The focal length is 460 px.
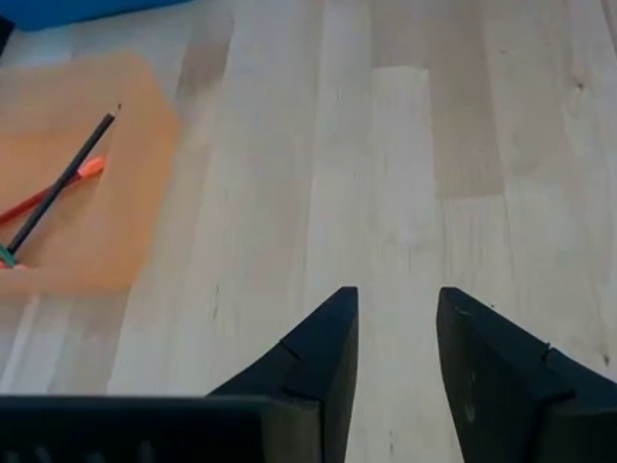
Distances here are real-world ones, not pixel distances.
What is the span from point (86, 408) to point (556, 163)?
330 mm

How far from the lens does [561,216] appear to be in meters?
0.285

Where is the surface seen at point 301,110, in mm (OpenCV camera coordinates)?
(-5, -102, 390)

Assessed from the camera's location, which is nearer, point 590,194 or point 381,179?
point 590,194

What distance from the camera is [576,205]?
0.934 feet

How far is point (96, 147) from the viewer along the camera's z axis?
0.441 meters

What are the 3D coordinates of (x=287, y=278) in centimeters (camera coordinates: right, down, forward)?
(-1.4, 3.4, 32.9)

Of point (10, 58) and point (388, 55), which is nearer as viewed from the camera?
point (388, 55)

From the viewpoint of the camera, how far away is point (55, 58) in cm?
52.6

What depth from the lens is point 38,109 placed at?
0.451 m

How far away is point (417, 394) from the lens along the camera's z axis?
27.0 cm

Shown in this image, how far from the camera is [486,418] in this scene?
7.3cm

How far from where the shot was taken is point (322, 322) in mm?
85

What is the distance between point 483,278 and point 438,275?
0.029 metres

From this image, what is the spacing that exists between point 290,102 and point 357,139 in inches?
3.01

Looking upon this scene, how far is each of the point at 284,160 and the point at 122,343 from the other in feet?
0.603

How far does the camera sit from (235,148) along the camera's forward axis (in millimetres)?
395

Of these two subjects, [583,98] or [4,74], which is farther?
[4,74]

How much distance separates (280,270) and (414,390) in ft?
0.410

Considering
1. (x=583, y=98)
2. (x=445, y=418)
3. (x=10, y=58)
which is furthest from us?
(x=10, y=58)

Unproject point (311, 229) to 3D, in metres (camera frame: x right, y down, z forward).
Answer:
(0.003, -0.002, 0.340)

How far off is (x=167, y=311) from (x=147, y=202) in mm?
91

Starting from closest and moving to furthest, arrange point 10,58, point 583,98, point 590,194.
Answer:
point 590,194 < point 583,98 < point 10,58
